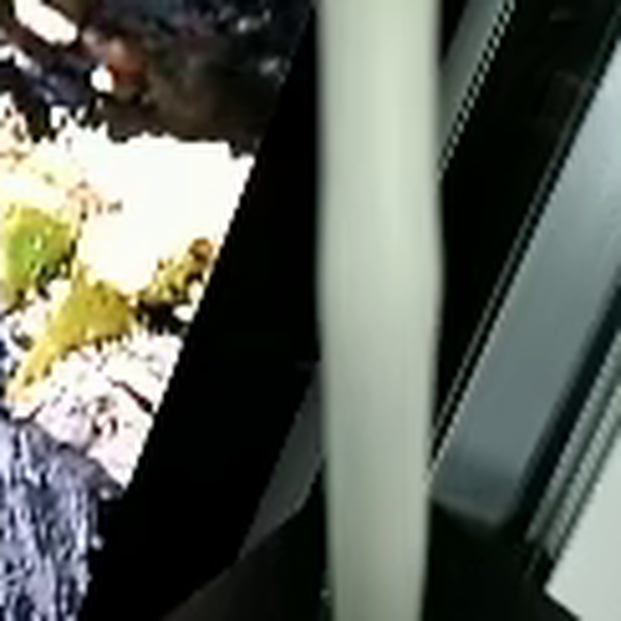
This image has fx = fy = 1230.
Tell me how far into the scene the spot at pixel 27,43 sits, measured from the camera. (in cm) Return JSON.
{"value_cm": 36.2}

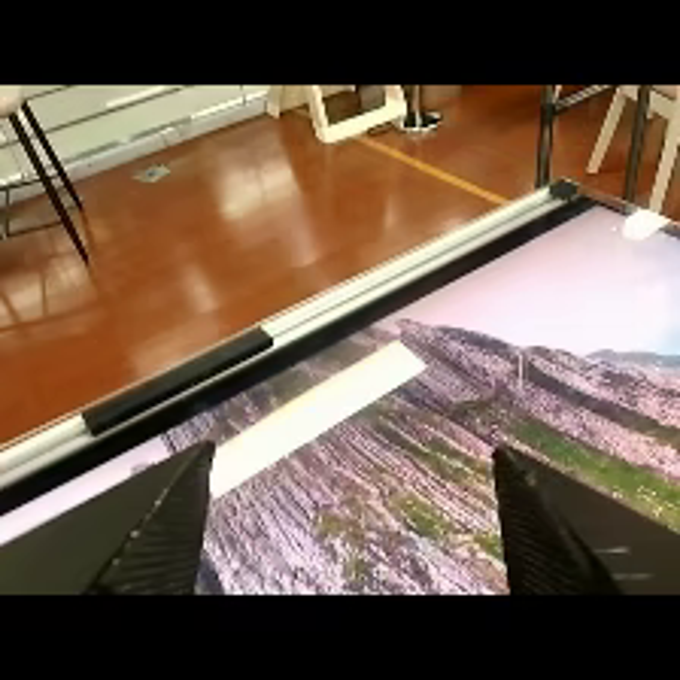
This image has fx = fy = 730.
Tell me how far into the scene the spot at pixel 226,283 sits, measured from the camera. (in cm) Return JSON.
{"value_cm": 249.8}

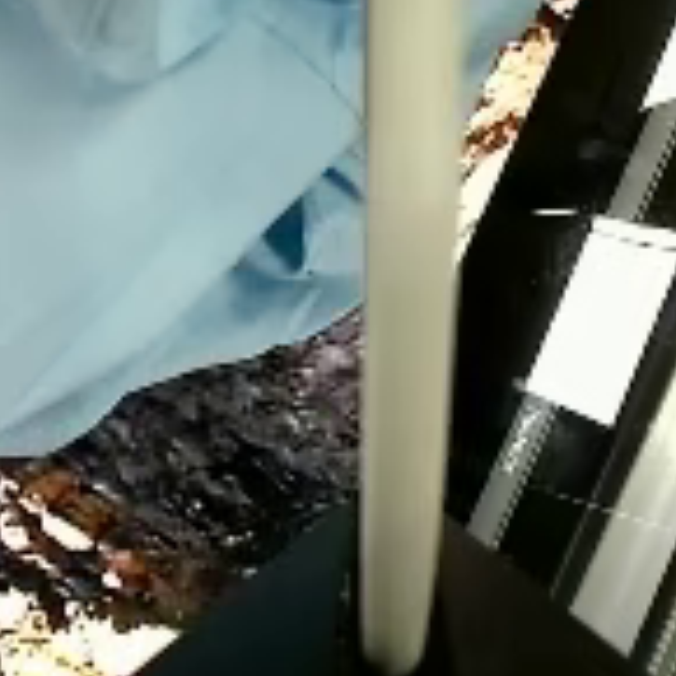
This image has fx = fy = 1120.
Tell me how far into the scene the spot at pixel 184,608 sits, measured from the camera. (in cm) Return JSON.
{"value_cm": 40.4}

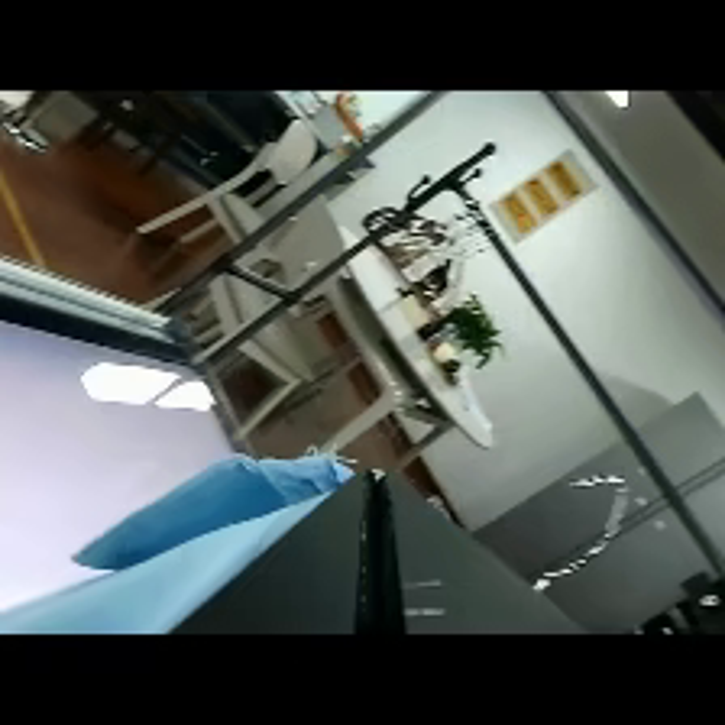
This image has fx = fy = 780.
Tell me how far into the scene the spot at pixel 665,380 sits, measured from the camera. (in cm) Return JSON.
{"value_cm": 427.7}

